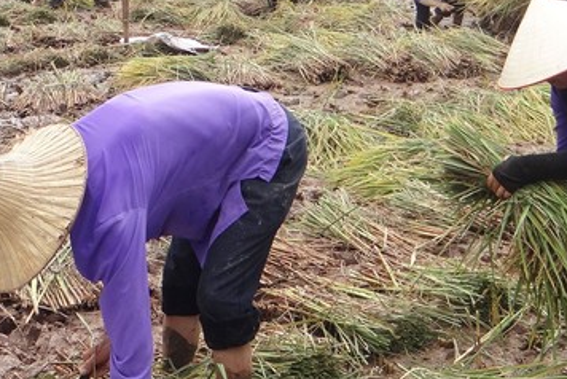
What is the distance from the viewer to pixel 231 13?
8.24 metres

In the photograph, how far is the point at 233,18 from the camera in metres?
8.08

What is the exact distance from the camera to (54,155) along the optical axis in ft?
6.01

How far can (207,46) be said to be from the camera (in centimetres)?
705

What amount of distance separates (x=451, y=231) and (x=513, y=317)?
49 centimetres

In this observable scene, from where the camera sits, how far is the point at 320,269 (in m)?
3.42

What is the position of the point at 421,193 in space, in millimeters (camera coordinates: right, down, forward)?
(563, 14, 3808)

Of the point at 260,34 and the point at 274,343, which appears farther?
the point at 260,34

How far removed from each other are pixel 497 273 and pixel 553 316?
1.90 feet

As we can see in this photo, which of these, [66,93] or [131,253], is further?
[66,93]

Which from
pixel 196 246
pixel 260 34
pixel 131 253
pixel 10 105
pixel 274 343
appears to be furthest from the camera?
pixel 260 34

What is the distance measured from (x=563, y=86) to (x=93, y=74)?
4687 mm

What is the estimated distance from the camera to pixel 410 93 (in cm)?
595

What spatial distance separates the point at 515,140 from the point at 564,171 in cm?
214

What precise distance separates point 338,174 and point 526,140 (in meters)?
1.02

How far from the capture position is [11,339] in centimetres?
312

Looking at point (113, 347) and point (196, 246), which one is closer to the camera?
point (113, 347)

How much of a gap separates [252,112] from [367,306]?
104 centimetres

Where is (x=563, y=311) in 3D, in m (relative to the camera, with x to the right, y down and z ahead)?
(0.77, 0.34, 2.60)

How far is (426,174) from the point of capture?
313cm

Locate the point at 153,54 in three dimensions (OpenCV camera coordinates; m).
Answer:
(-0.97, -1.01, 6.97)

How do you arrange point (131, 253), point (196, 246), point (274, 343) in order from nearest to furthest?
point (131, 253)
point (196, 246)
point (274, 343)

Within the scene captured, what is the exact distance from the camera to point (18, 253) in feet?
5.90
